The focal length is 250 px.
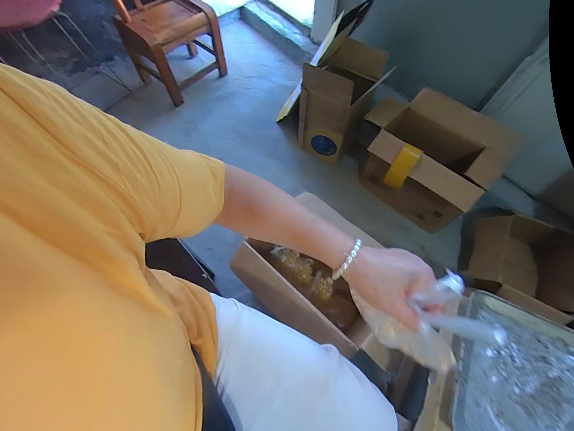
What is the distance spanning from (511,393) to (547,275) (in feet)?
2.37

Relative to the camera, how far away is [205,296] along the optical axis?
0.39 metres

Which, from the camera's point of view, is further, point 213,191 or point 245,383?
point 245,383

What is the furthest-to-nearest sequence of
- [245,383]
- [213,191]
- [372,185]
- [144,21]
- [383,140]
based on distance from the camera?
[144,21]
[372,185]
[383,140]
[245,383]
[213,191]

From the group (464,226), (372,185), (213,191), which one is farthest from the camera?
(372,185)

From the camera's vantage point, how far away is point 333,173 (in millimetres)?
1163

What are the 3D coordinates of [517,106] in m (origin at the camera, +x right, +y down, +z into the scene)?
(0.737, -0.347, 0.785)

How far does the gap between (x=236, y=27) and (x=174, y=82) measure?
620 millimetres

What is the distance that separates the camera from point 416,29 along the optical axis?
1030mm

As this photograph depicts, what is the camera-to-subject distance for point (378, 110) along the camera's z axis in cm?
87.7

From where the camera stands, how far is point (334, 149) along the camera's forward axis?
110.2cm

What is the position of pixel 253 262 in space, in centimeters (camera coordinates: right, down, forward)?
(-8.6, 11.9, 62.3)

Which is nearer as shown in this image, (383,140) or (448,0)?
(383,140)

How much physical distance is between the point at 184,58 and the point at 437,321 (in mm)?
2047

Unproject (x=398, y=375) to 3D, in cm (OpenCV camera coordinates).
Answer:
(34.4, 49.3, 75.7)

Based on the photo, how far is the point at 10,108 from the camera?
0.380 feet

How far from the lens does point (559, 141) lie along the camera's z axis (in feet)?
2.45

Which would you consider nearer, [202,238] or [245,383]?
[245,383]

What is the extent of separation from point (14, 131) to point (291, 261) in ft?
2.71

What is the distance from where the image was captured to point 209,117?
1.41 metres

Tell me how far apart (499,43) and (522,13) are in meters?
0.11

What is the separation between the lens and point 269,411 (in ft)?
1.10

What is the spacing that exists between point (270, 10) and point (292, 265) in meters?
1.82
